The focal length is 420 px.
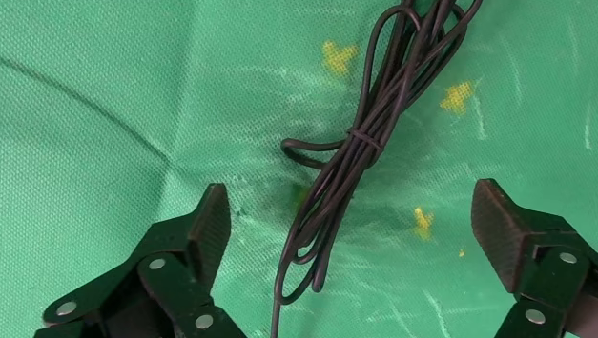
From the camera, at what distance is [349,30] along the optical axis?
16.5 cm

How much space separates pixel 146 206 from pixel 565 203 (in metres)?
0.196

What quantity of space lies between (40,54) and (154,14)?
4.4 cm

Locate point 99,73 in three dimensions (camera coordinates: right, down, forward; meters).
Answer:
(-0.074, -0.036, 0.160)

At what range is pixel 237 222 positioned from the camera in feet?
0.591

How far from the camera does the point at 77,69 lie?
159 mm

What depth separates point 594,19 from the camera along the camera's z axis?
0.176 metres

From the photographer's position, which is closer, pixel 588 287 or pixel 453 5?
pixel 588 287

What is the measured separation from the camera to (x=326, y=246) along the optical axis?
17.3 cm

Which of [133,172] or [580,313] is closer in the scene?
[580,313]

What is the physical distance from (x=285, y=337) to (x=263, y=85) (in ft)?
0.388

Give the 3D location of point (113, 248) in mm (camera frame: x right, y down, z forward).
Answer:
(-77, 33, 177)

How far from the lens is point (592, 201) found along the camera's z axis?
7.84 inches

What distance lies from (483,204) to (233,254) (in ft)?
0.345

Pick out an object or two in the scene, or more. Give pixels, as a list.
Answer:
- thin cord (364,142)

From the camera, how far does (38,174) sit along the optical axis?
16.7cm

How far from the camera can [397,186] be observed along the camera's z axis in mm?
184
